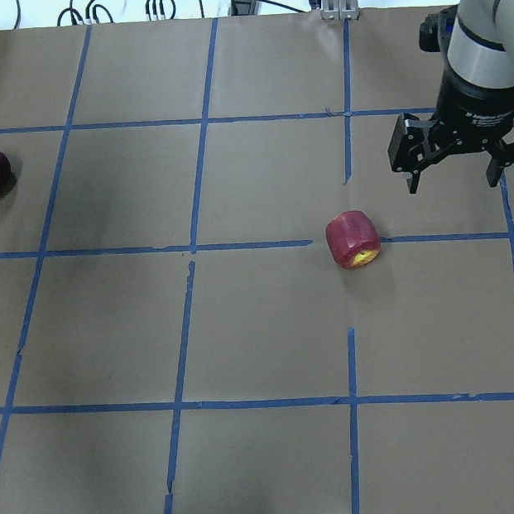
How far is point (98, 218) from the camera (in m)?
0.931
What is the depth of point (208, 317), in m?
0.843
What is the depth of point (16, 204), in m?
0.946
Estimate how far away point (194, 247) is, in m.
0.897
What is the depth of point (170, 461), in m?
0.764
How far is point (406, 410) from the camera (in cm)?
77.6
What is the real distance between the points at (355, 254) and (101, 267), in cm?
39.5
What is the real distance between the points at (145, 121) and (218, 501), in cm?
62.7
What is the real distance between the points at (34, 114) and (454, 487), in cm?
92.5
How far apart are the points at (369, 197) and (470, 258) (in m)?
0.183
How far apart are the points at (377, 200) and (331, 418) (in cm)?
34.0
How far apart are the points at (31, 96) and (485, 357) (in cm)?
90.0
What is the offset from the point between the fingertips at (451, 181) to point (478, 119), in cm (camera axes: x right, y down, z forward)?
-0.3, -3.9, -13.7
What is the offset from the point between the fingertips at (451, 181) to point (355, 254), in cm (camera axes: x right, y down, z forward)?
-10.3, 8.4, 16.9
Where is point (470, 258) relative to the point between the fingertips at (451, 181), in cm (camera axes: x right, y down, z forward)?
7.0, 9.0, 20.9
